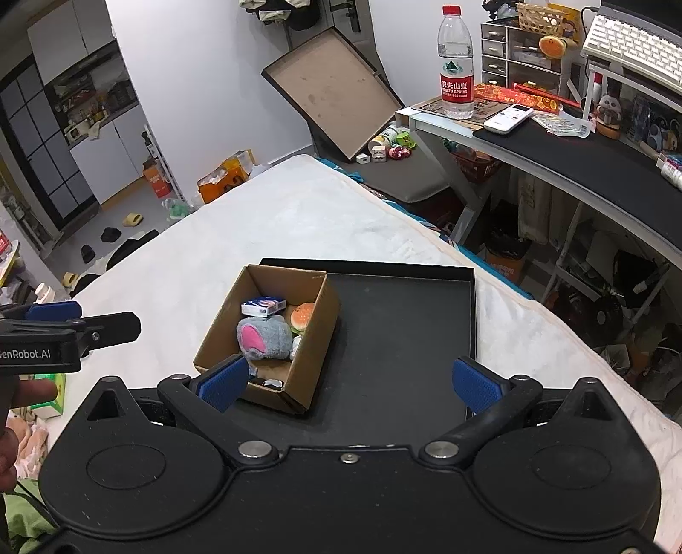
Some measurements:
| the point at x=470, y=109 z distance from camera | 493 mm. |
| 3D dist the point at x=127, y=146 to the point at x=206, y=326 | 2599 mm. |
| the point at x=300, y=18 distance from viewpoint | 1114 mm. |
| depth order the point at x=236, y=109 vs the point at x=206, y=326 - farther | The point at x=236, y=109. |
